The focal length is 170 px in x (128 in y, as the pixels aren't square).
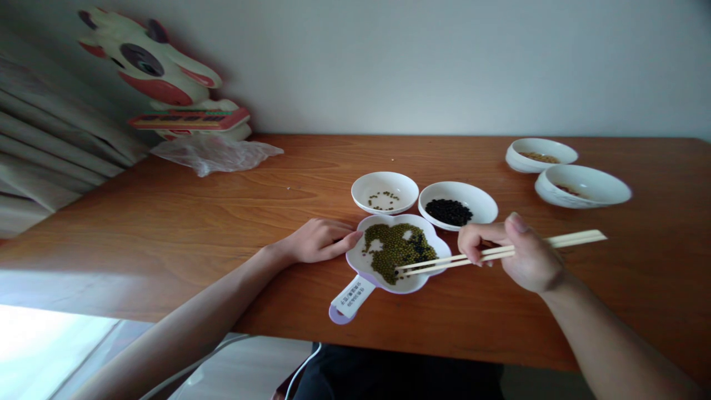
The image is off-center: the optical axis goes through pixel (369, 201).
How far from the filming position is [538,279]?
14.4 cm

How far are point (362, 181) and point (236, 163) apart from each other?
1.150ft

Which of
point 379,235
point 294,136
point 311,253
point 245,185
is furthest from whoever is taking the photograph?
point 294,136

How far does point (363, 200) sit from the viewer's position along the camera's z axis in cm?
33.4

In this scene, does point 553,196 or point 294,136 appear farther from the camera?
point 294,136

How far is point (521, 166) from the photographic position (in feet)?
1.211

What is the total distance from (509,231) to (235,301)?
0.315 metres

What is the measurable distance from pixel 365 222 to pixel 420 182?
0.629 ft

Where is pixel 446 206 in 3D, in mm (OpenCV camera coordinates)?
(144, 13, 321)

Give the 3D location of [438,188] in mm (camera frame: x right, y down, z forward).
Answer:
(126, -29, 312)

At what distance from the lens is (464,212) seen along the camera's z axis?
0.310 m

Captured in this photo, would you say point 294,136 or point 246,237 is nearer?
point 246,237

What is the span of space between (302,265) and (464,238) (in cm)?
23.8

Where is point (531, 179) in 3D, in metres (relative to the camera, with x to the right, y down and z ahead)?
(0.367, -0.064, 0.388)

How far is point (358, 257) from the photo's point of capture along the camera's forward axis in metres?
0.271

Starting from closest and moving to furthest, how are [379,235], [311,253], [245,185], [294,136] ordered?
[311,253] → [379,235] → [245,185] → [294,136]

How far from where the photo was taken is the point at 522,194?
0.355m

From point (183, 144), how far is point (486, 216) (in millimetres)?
682

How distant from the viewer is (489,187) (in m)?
0.371

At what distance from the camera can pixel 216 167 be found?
396 millimetres

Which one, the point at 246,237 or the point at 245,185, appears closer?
the point at 246,237

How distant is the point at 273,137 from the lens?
22.33 inches

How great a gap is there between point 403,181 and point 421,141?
0.265 meters
